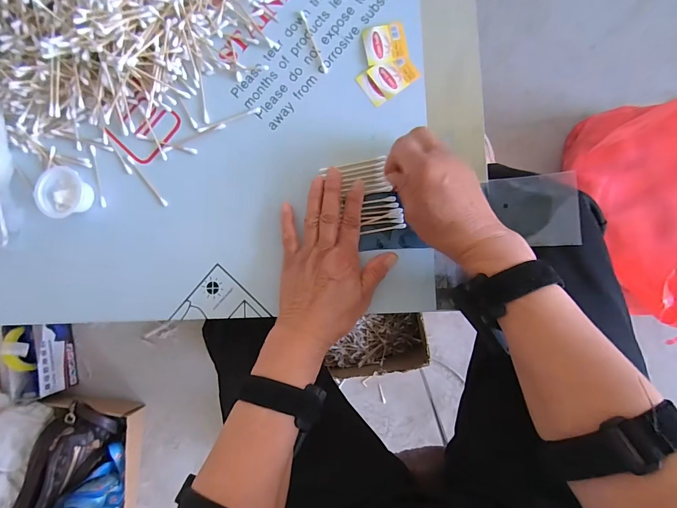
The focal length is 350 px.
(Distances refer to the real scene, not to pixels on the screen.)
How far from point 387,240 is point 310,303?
4.15 inches

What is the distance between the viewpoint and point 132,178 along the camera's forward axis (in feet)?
1.303

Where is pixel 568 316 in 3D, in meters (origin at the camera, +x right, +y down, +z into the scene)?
(0.155, 0.042, 0.239)

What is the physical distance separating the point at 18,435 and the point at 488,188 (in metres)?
1.017

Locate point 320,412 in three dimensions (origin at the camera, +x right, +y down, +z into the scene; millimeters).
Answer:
(-21, 191, 425)

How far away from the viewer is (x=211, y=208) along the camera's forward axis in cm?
38.6

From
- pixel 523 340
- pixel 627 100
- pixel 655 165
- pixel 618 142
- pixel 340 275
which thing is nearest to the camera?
pixel 523 340

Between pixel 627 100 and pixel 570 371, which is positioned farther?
pixel 627 100

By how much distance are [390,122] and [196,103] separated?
215 mm

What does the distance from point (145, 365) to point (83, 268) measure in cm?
56.1

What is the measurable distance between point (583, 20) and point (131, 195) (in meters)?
0.995

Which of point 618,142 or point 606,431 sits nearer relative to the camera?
point 606,431

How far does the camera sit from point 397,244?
36.6 cm

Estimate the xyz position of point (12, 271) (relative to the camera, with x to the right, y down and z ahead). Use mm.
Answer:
(-389, 21, 423)

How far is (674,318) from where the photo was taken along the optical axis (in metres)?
0.513

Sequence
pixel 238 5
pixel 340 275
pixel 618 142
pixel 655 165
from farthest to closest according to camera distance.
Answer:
1. pixel 618 142
2. pixel 655 165
3. pixel 238 5
4. pixel 340 275

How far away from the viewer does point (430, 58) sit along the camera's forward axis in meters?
0.365

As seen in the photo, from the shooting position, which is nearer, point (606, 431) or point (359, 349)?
point (606, 431)

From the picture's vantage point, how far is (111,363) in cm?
88.1

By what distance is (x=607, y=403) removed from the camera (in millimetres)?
212

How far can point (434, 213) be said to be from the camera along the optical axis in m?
0.286

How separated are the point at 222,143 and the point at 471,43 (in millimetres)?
277

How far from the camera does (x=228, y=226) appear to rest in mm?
387
